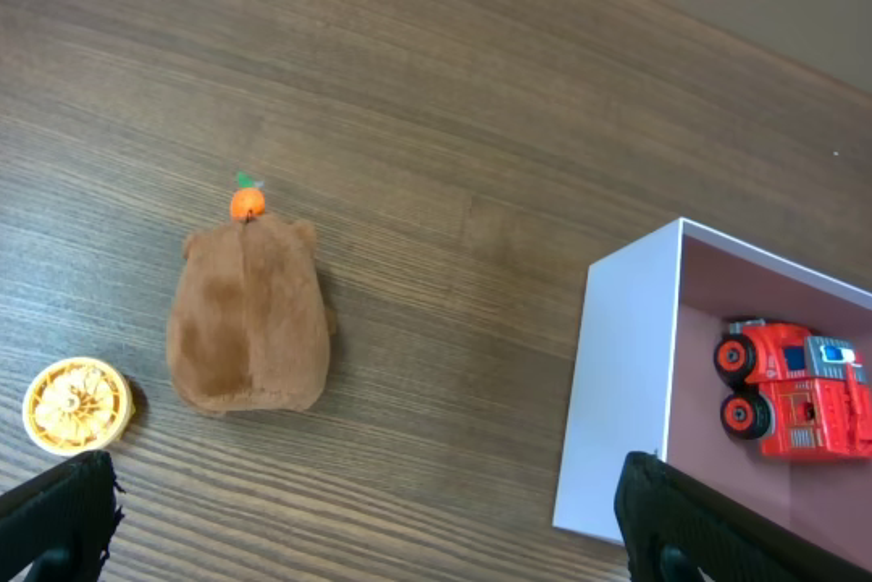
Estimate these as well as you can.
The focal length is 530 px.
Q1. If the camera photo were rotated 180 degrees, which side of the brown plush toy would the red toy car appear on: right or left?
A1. left

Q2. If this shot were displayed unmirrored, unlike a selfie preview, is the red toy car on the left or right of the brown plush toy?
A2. right

